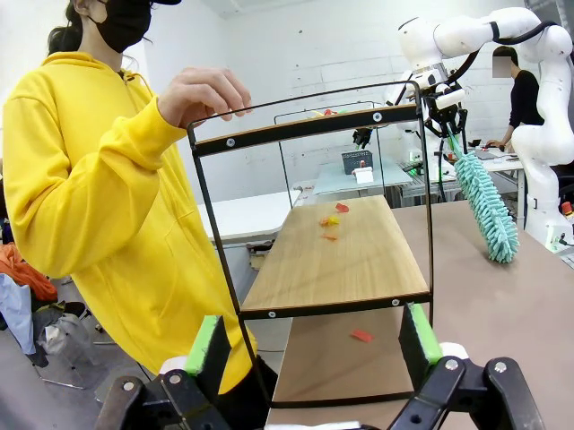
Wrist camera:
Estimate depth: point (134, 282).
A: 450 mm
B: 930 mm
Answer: A
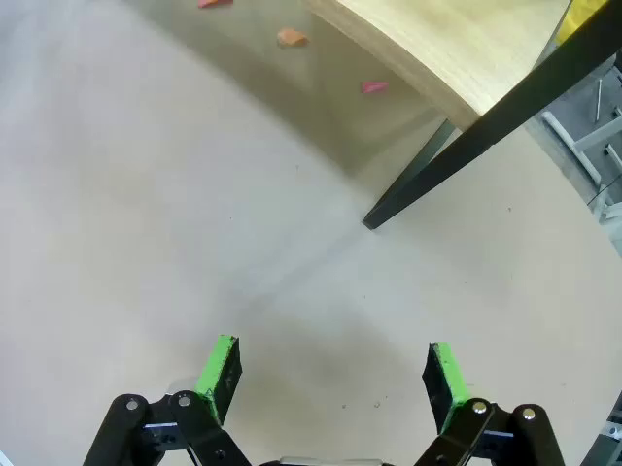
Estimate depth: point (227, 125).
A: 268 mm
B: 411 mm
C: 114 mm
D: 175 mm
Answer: A
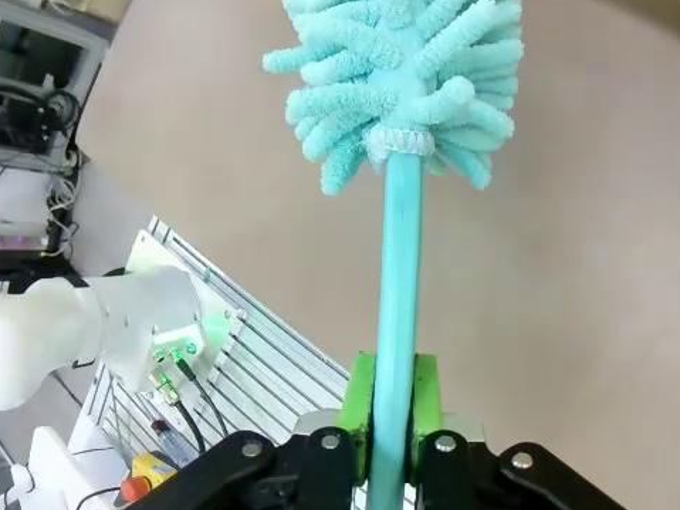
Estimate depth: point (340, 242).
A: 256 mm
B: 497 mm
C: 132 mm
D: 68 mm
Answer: B
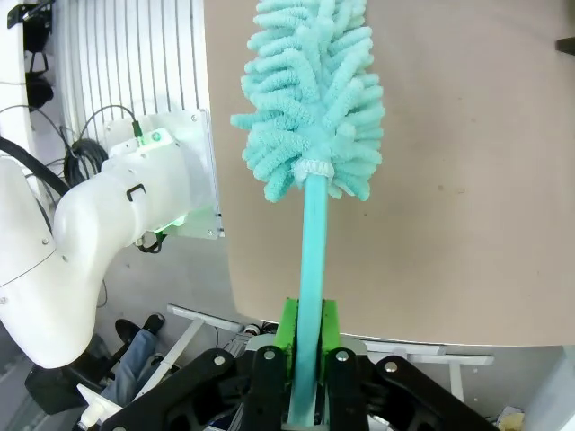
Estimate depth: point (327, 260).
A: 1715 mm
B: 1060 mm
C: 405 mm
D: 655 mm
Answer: C
